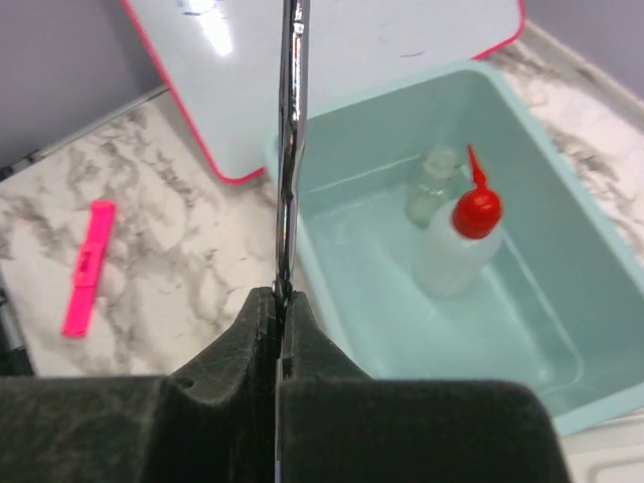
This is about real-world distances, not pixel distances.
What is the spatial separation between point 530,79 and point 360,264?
0.331 metres

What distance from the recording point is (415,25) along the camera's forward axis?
0.500 m

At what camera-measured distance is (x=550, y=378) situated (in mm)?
402

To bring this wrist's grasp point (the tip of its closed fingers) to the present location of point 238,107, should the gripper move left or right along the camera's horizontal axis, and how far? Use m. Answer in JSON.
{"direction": "left", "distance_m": 0.076}

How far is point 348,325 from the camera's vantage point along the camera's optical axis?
437 millimetres

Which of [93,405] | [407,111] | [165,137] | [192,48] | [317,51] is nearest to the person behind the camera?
[93,405]

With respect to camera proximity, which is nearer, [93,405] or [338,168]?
[93,405]

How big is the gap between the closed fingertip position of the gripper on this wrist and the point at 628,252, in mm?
270

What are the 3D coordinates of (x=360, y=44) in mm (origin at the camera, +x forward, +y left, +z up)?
(486, -42, 218)

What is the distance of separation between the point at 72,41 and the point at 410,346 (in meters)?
0.522

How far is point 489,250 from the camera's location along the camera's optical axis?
35.4 cm

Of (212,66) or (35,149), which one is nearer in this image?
(212,66)

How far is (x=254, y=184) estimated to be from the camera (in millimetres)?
510

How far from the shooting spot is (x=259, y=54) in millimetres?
454

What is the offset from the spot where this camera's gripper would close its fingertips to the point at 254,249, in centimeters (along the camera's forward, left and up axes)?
(32.7, 6.2, 1.2)

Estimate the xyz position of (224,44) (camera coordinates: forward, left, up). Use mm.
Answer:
(441, 100, 201)

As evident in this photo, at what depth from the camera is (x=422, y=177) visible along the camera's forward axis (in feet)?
1.378

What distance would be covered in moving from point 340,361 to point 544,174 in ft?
1.052

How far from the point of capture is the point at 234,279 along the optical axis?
1.518ft

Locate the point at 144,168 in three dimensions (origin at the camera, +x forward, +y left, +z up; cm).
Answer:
(52.7, 22.0, 9.0)

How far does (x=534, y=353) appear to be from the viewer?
414 mm

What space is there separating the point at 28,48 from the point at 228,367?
57.3 centimetres

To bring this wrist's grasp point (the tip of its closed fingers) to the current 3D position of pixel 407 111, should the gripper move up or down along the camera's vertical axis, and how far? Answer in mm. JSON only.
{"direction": "up", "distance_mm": 138}

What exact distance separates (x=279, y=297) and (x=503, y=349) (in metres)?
0.351

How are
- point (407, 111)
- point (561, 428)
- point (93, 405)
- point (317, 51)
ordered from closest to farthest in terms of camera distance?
point (93, 405), point (561, 428), point (407, 111), point (317, 51)

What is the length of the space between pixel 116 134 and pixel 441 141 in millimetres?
403

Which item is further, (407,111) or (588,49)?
(588,49)
